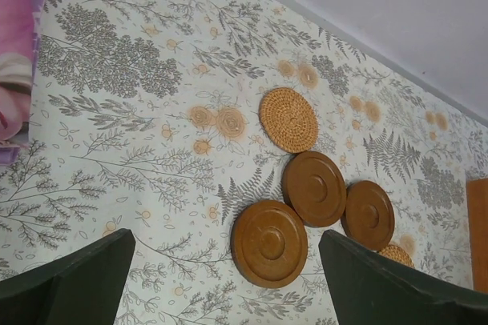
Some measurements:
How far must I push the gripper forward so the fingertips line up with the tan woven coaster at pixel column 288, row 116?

290 millimeters.

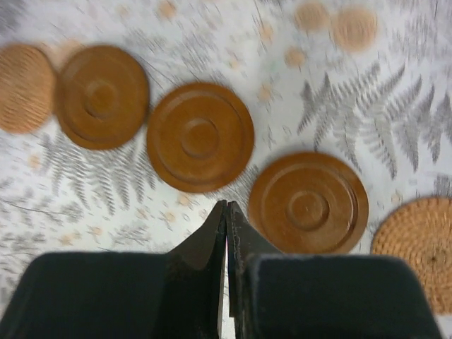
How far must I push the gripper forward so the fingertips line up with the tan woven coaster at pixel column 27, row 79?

189 millimeters.

